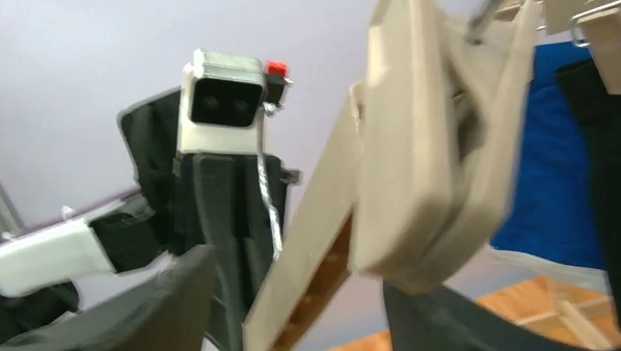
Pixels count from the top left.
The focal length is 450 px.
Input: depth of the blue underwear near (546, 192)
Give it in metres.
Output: 0.313 m
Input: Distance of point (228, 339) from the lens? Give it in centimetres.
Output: 21.6 cm
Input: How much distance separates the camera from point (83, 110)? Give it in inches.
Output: 28.8 in
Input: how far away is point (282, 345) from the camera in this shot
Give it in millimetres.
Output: 172 mm
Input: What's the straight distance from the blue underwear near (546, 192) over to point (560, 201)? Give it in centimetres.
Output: 1.1 cm
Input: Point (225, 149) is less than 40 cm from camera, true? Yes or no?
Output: Yes
